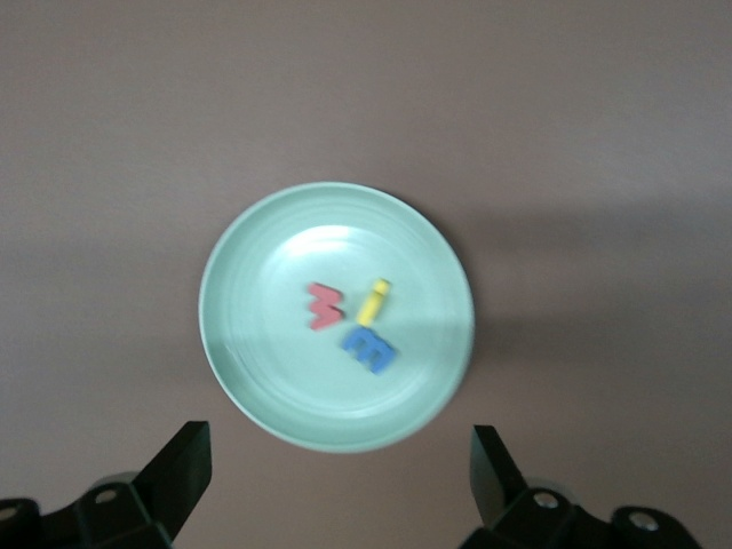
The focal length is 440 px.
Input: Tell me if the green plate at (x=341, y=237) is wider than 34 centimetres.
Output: no
